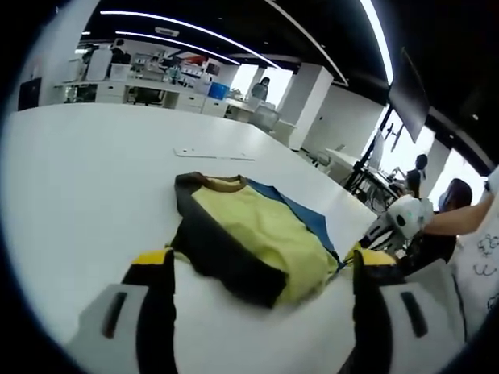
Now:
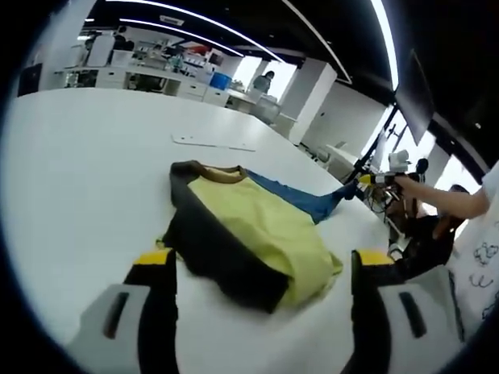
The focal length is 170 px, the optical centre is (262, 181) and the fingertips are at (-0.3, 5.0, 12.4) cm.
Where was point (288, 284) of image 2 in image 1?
[285, 282]
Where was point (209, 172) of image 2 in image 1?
[212, 182]
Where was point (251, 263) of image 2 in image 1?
[252, 263]
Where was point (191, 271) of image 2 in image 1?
[198, 272]
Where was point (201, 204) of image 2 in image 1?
[204, 212]
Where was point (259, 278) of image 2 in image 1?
[260, 277]
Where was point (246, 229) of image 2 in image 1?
[246, 233]
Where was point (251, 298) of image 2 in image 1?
[253, 295]
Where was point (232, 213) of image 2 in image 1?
[233, 219]
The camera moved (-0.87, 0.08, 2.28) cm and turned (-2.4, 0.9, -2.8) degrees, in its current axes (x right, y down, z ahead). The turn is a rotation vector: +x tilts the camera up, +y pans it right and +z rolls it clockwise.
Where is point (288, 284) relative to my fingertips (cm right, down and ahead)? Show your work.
Same point in image 1: (285, 282)
Lens distortion: noticeable, but triangulation still works here
With the camera's turn undone = (285, 282) rotated by (2.4, -0.9, 2.8) degrees = (277, 273)
Parallax in x = 277 - 288 = -11 px
Pixels from centre = 277 - 262 = 15 px
Depth = (focal length * move right - pixels from centre * move ahead) / parallax = (170 * (-0.87) - 15 * 2.28) / (-11) = (-147.9 - 34.2) / (-11) = -182.1 / (-11) = 16.6 cm
Right of the camera: about 2.9 cm
Down from the camera: about 11.8 cm
Offset = (right, down, depth) - fingertips = (2.9, 11.8, 16.6) - (-0.3, 5.0, 12.4) = (3.2, 6.8, 4.2) cm
If I closed now, would that point be between the fingertips? no
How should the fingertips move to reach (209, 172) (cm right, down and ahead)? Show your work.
Same point in image 1: (212, 182)
Lens distortion: small
With the camera's turn undone = (212, 182) rotated by (2.4, -0.9, 2.8) degrees = (209, 172)
Parallax in x = 209 - 209 = 0 px, too small to triangulate
Depth: about 34.0 cm
Right of the camera: about -10.8 cm
Down from the camera: about -1.9 cm
Offset = (right, down, depth) - fingertips = (-10.8, -1.9, 34.0) - (-0.3, 5.0, 12.4) = (-10.5, -6.9, 21.6) cm
If I closed now, would that point be between the fingertips? no
